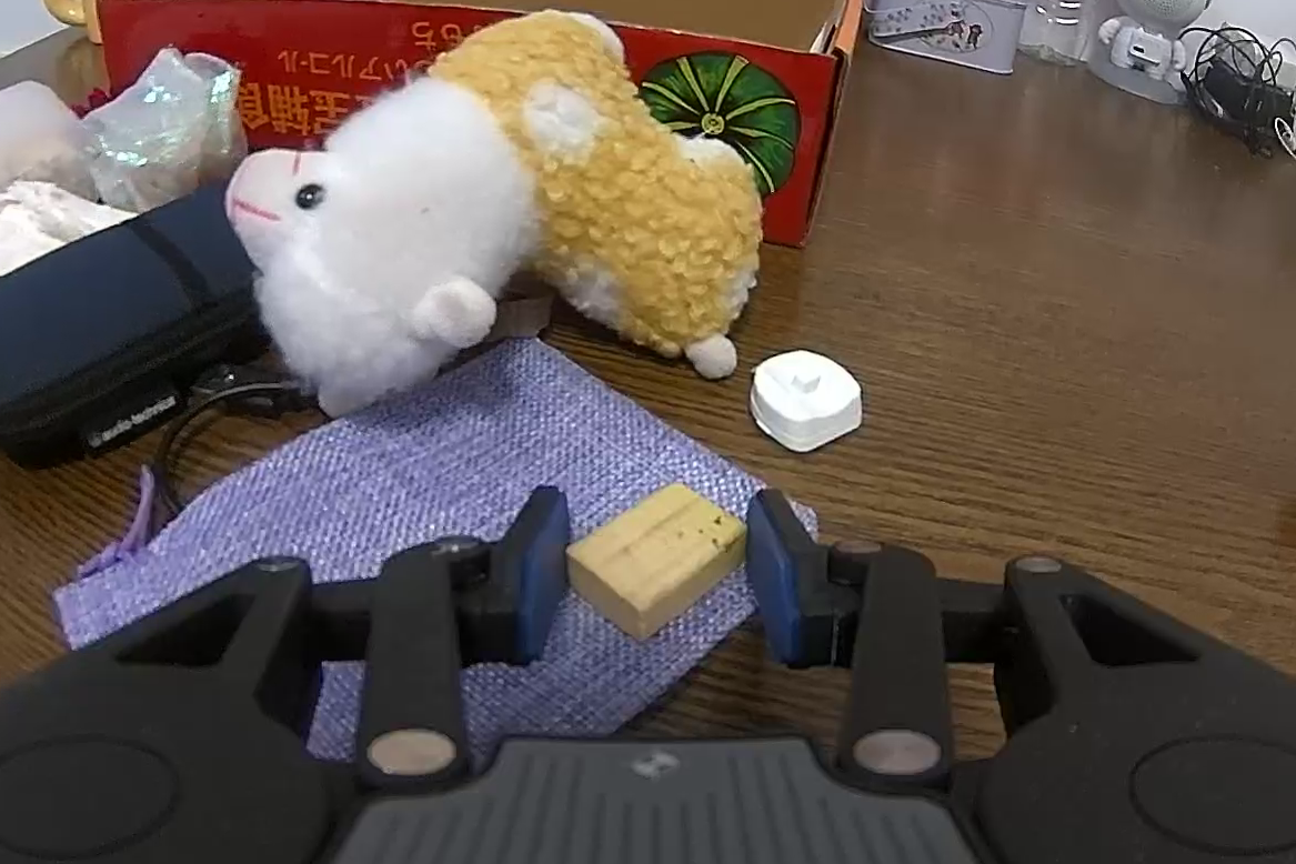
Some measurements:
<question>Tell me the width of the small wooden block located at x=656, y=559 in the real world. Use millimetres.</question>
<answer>approx. 21 mm</answer>
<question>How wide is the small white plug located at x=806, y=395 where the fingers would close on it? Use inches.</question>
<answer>approx. 1.2 in</answer>
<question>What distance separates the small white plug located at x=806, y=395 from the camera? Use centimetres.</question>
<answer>approx. 20.3 cm</answer>
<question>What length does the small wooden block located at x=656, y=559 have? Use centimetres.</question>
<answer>approx. 3.0 cm</answer>
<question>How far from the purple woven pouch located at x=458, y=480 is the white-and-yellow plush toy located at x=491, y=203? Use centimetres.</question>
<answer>approx. 6.1 cm</answer>
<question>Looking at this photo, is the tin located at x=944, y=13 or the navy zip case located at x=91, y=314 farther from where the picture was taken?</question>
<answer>the tin</answer>
